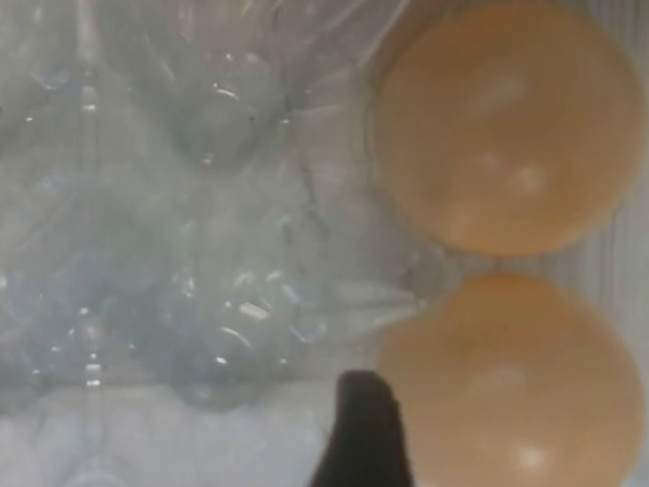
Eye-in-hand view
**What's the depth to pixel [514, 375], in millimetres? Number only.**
160

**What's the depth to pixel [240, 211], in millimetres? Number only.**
191

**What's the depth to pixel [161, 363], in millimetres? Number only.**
193

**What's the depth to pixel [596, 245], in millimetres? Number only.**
207

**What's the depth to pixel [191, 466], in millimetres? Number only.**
197

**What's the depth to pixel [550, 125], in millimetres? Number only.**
160

